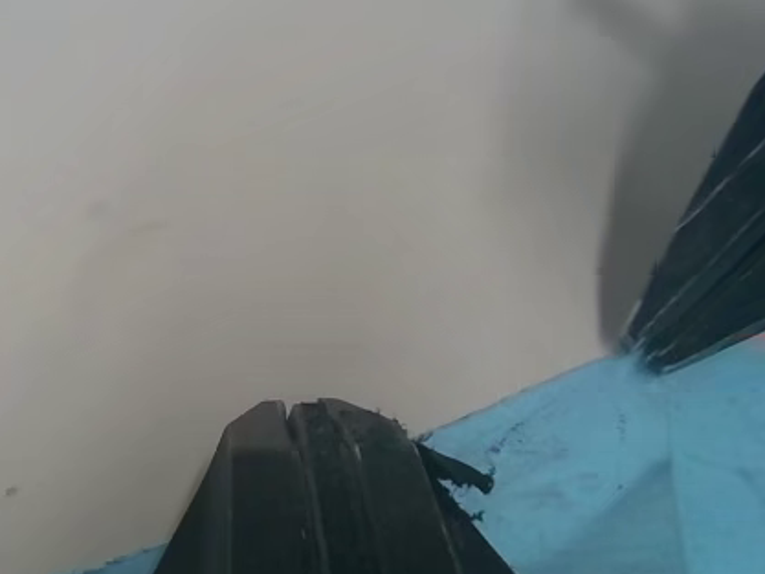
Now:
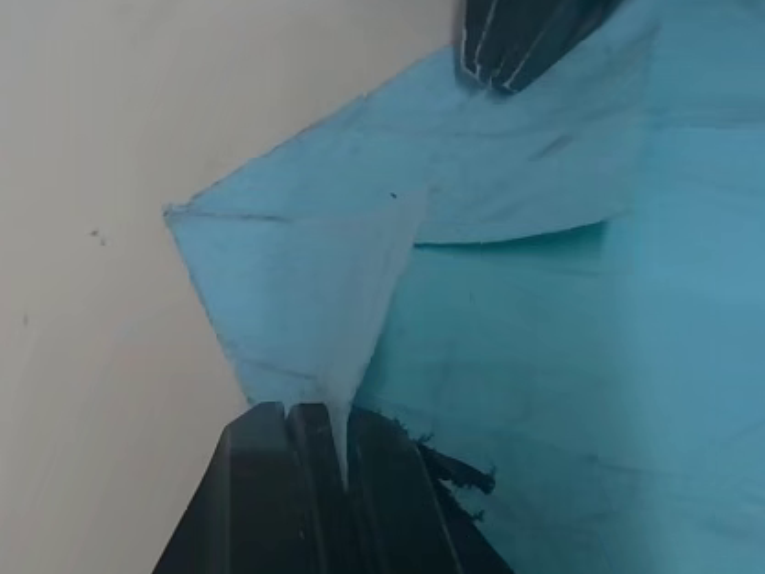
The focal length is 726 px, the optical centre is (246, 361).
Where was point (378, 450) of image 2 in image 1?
on the gripper
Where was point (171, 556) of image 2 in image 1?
on the gripper
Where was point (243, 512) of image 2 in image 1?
on the gripper
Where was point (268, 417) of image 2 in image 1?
on the gripper
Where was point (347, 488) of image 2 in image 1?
on the gripper
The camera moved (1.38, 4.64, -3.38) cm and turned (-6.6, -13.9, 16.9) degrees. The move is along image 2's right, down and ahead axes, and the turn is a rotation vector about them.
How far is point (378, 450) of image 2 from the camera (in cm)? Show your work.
Match in image 1: it moves with the camera, so can't triangulate
Depth ≈ 7.4 cm
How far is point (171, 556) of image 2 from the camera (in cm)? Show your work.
Match in image 1: it moves with the camera, so can't triangulate
Depth ≈ 6.8 cm
